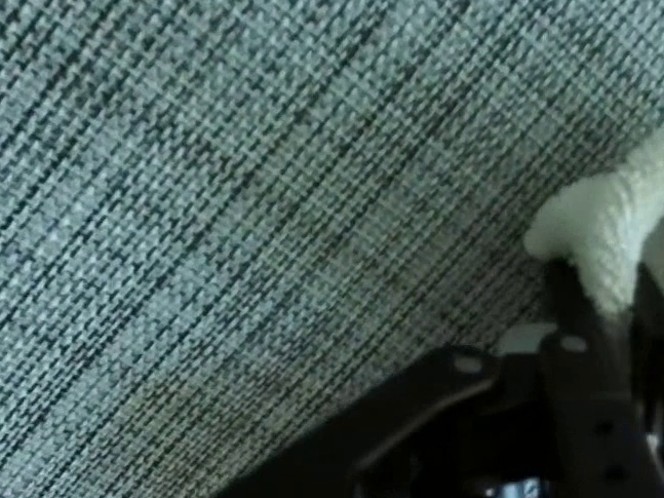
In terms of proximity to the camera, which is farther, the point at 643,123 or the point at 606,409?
the point at 643,123

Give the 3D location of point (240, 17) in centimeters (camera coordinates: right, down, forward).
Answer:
(-1.8, -4.5, 15.1)

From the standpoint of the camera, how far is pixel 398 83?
0.156m

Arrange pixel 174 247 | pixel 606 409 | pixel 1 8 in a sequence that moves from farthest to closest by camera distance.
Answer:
pixel 174 247
pixel 1 8
pixel 606 409

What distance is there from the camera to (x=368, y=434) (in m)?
0.104

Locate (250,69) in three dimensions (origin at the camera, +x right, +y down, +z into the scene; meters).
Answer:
(-0.016, -0.036, 0.155)

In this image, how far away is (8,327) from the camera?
17.9 centimetres

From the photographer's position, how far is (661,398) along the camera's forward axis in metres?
0.124

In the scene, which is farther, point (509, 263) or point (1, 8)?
point (509, 263)

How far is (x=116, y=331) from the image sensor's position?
180 millimetres

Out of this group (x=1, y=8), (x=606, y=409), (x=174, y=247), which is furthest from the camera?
(x=174, y=247)

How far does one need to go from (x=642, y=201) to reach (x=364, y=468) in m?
0.080

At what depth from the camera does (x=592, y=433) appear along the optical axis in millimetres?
92

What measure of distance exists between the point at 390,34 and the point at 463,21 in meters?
0.015

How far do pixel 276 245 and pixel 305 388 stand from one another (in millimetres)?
38

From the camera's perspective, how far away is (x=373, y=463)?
9.8 centimetres

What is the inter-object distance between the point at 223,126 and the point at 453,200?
0.052 meters

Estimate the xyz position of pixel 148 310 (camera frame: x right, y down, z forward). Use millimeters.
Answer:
(-40, 13, 178)

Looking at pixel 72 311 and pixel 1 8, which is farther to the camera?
pixel 72 311

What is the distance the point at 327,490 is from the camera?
9.5 cm

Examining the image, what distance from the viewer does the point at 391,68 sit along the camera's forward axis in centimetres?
15.5

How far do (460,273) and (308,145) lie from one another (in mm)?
46

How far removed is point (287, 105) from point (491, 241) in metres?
0.055
